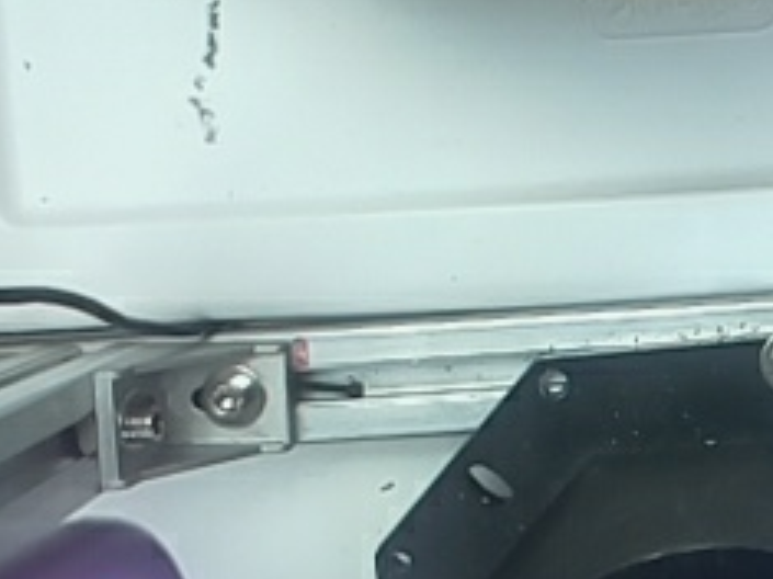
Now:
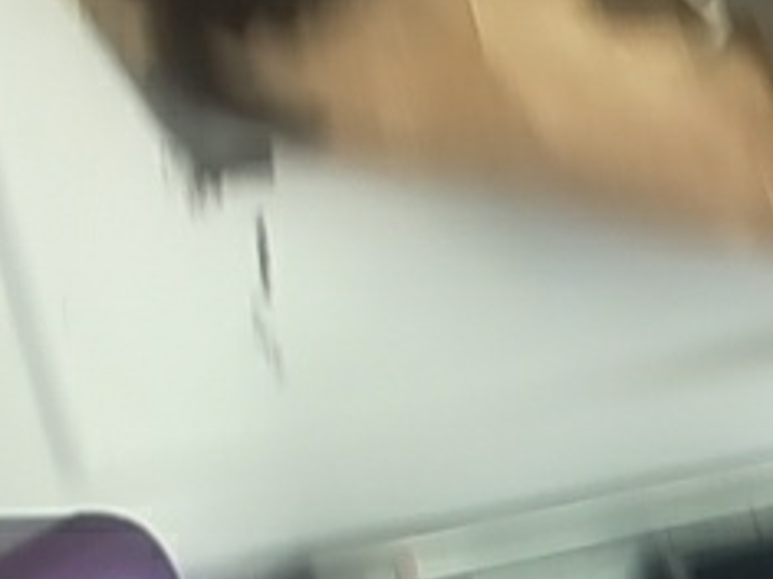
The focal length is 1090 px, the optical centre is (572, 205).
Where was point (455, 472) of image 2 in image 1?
[358, 261]
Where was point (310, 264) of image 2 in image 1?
[254, 50]
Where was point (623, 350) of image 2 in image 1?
[531, 168]
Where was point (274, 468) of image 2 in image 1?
[191, 234]
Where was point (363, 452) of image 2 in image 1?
[275, 230]
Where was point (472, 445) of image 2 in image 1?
[377, 238]
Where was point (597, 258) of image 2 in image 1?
[518, 79]
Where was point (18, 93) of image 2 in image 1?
out of view
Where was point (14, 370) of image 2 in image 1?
out of view
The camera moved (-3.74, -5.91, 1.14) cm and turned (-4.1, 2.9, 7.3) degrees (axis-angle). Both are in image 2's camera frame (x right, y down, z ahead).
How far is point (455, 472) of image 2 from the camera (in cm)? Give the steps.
Same point in image 1: (358, 261)
Lens distortion: small
Without the rotation = (358, 261) rotated by (4.1, -2.9, -7.3) degrees = (305, 214)
Disparity in y = 214 − 472 = -258 px
Pixels from centre = 214 − 205 = 9 px
Depth = (focal length × move down − pixels from centre × move ahead) ÷ disparity = (1090 × (-5.91) − 9 × 1.14) ÷ (-258) = (-6441.9 − 10.26) ÷ (-258) = -6452.16 ÷ (-258) = 25.0 cm
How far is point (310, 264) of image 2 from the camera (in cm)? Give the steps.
Same point in image 1: (254, 50)
Lens distortion: small
Without the rotation = (254, 50) rotated by (4.1, -2.9, -7.3) degrees = (166, 13)
Disparity in y = 13 − 264 = -251 px
Pixels from centre = 13 − 205 = -192 px
Depth = (focal length × move down − pixels from centre × move ahead) ÷ disparity = (1090 × (-5.91) − (-192) × 1.14) ÷ (-251) = (-6441.9 − (-218.88)) ÷ (-251) = -6223.02 ÷ (-251) = 24.8 cm
